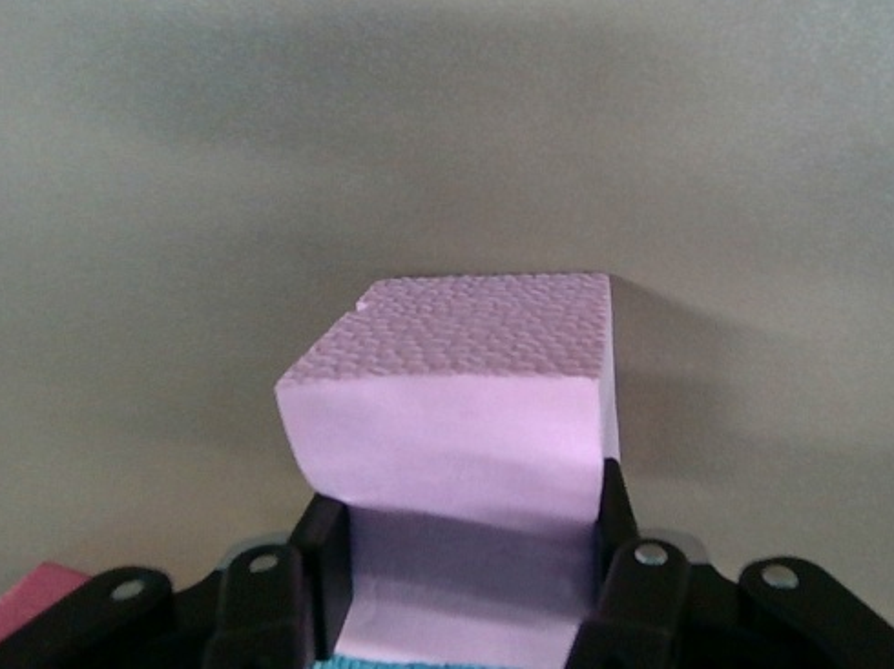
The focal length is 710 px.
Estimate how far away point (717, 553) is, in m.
0.188
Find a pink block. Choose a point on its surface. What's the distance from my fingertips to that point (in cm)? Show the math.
Where the fingertips would meet: at (476, 491), depth ~ 16.4 cm
Pink block: at (451, 409), depth ~ 12.1 cm
Ahead = object depth - fingertip depth = 12.1 - 16.4 = -4.3 cm
Right of the fingertips ~ -0.1 cm
Down from the fingertips ~ -3.0 cm
Distance = sqrt(ahead**2 + right**2 + down**2) = sqrt((-4.3)**2 + (-0.1)**2 + (-3.0)**2) = 5.2 cm
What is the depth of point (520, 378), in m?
0.119
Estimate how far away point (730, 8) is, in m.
0.152
